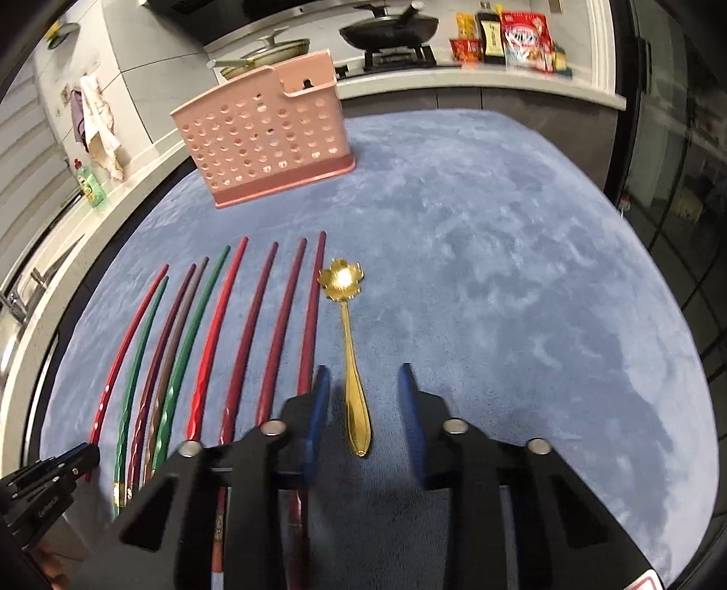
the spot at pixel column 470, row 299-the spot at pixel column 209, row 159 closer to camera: the spot at pixel column 470, row 299
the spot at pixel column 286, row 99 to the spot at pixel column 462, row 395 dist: 11.4 inches
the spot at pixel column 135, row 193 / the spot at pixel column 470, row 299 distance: 26.1 inches
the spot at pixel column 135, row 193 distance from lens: 16.6 inches
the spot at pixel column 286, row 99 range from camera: 8.5 inches
